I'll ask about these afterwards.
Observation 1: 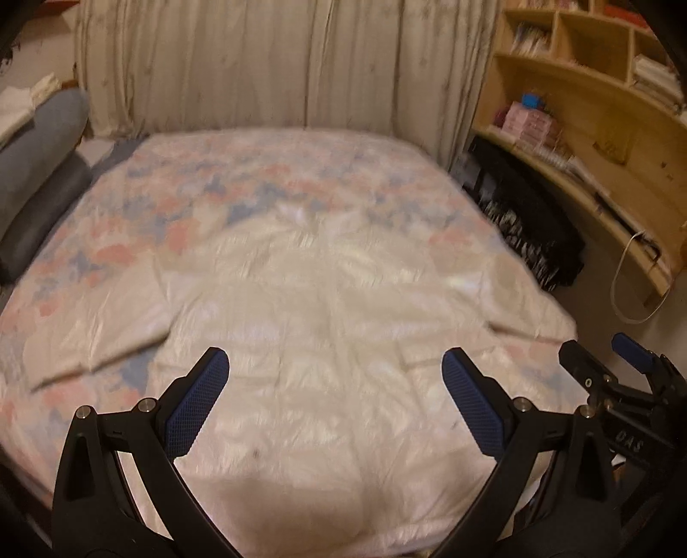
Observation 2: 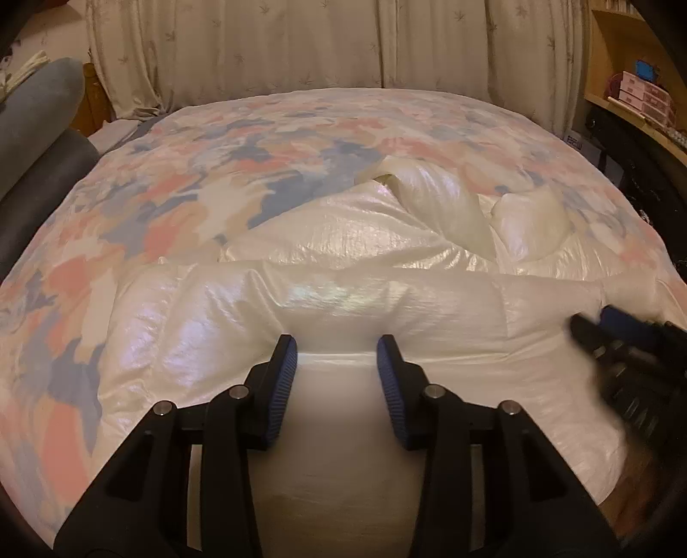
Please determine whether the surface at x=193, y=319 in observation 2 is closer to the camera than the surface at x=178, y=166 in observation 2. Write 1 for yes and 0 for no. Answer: 1
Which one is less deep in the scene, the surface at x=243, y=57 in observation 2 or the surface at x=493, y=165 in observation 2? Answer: The surface at x=493, y=165 in observation 2
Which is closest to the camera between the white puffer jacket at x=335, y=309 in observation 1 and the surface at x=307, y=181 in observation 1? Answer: The white puffer jacket at x=335, y=309 in observation 1
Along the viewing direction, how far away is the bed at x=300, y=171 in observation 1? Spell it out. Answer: Nine hundred nine millimetres
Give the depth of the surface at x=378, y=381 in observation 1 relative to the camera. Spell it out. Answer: Three hundred seventy-three millimetres
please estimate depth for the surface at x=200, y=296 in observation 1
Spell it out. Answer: Four hundred twenty-three millimetres
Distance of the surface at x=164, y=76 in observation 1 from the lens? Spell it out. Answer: Nine hundred ninety-eight millimetres
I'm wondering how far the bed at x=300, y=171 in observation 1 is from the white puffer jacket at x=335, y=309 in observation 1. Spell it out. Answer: Six hundred thirty-one millimetres
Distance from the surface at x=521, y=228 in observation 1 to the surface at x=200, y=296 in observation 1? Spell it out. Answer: One thousand three hundred sixty-four millimetres
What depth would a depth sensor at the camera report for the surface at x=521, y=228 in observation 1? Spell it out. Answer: One thousand eighty-four millimetres
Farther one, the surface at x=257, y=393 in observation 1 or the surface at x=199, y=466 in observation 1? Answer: The surface at x=257, y=393 in observation 1
